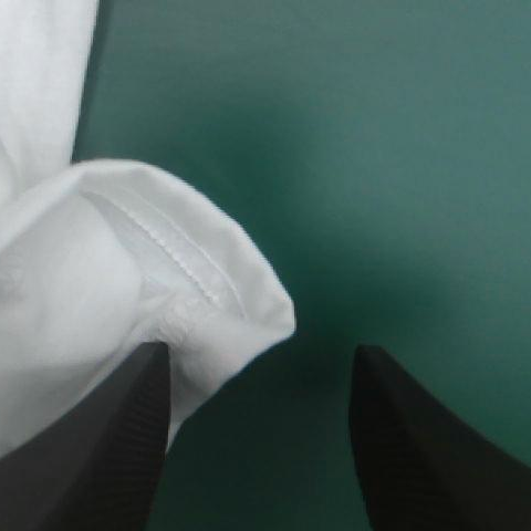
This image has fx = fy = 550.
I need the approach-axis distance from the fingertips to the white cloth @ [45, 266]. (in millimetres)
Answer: 6 mm
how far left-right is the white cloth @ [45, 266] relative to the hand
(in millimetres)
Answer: left: 47 mm
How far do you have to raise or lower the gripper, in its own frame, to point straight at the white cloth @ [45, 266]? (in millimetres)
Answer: up: 26 mm
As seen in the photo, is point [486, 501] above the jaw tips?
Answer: no
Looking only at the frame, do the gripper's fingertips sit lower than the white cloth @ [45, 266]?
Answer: yes
